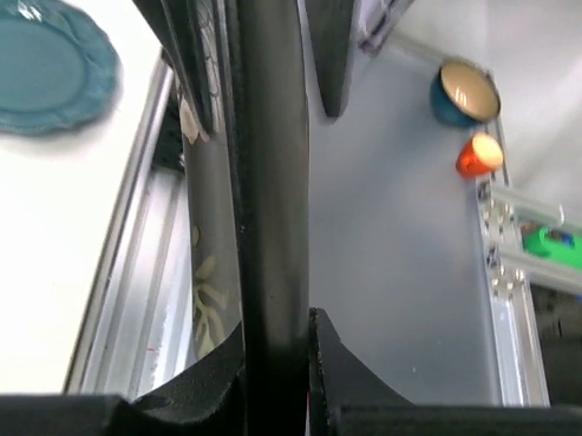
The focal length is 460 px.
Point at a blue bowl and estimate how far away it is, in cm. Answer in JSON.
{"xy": [466, 96], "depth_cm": 73.1}
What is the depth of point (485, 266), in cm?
69.2
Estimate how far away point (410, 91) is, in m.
0.785
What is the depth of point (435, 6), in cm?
80.5
